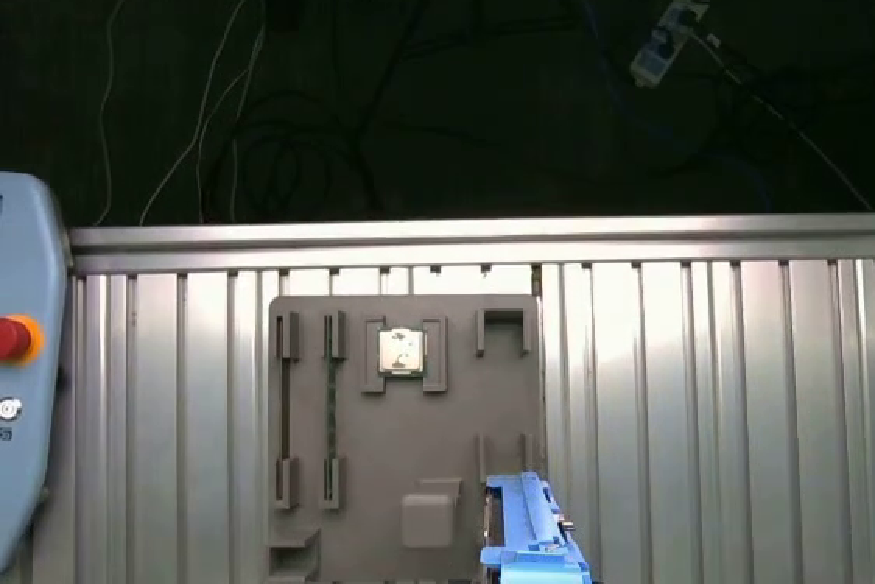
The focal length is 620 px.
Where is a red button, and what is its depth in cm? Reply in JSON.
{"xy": [16, 335], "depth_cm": 42.5}
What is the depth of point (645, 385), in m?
0.487
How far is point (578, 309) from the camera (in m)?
0.489
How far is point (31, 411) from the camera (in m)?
0.438
